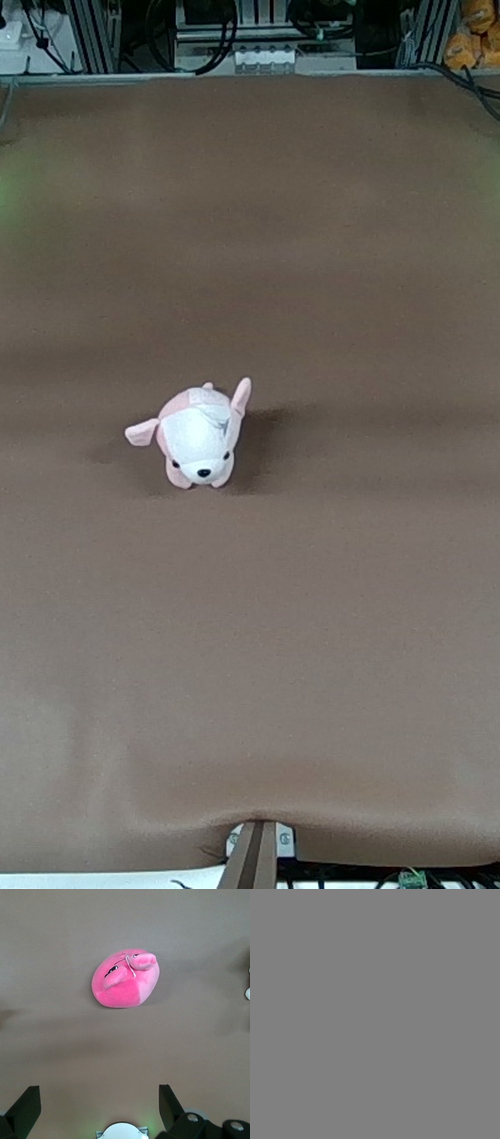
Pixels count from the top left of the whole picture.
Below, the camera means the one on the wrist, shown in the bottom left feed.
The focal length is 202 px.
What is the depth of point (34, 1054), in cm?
65.8
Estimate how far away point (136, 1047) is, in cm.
65.3
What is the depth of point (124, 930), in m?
0.59
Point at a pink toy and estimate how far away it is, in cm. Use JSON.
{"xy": [125, 978], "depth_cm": 45.9}
